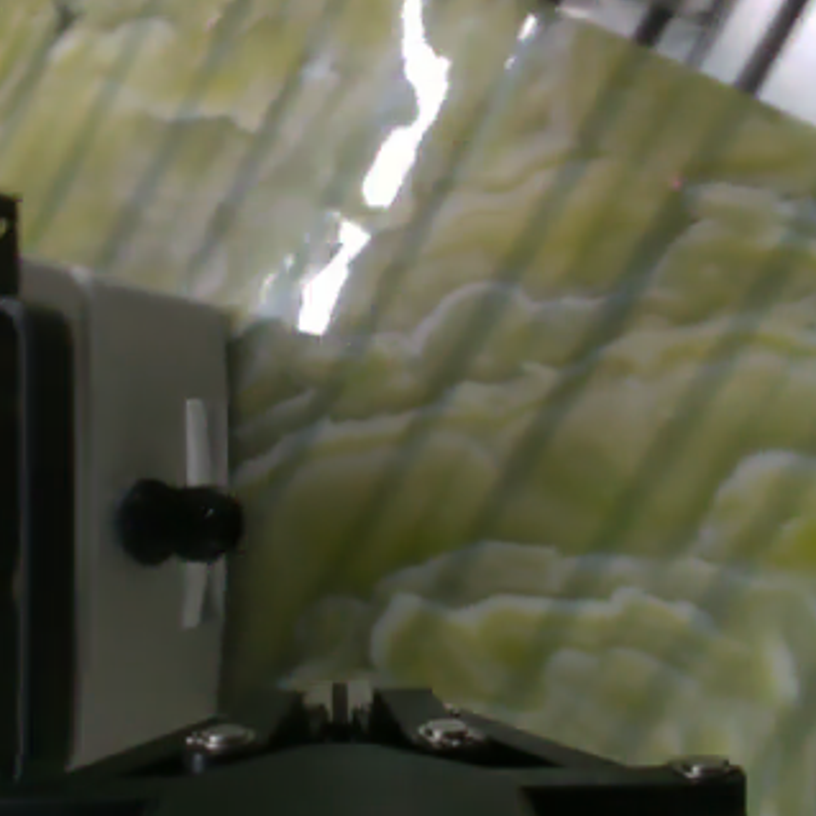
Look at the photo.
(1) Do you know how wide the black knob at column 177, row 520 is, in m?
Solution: 0.022 metres, roughly.
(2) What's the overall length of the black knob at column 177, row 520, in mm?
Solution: That's around 40 millimetres.
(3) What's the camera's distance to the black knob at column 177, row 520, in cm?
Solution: Its depth is about 37.2 centimetres.
